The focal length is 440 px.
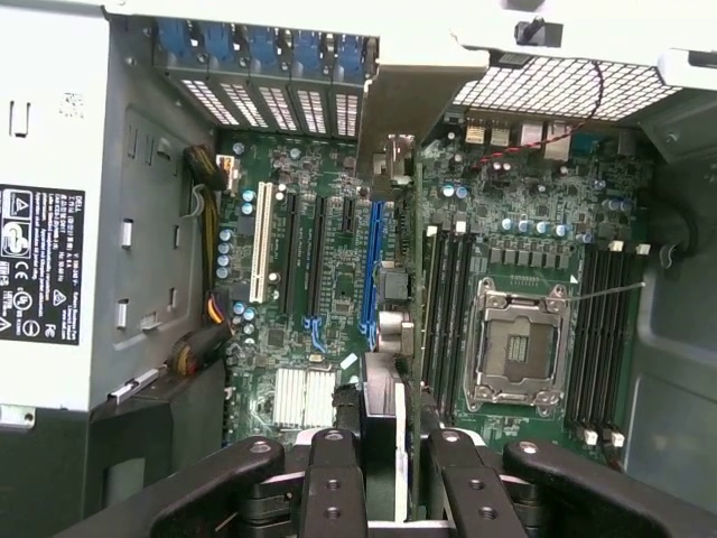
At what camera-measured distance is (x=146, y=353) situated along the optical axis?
23.8cm

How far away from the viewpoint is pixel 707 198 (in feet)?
0.92

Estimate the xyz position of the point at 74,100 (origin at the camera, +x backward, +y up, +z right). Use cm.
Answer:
(-17.8, 7.1, -11.5)

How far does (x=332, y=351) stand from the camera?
33.0 centimetres

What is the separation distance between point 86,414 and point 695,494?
0.34 meters

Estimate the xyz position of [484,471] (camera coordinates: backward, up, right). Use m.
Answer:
(-0.090, -0.040, 0.026)

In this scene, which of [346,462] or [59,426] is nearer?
[346,462]

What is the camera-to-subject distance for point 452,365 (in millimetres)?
332

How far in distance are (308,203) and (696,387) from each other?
0.28 m

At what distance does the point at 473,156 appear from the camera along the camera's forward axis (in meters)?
0.32

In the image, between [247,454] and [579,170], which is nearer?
[247,454]

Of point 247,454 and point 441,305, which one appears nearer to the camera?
point 247,454

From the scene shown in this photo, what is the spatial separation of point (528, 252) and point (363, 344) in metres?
0.14

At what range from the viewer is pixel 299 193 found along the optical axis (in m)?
0.32

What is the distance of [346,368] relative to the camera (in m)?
0.33

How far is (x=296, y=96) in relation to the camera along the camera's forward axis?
0.786 feet

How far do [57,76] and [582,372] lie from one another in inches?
14.48
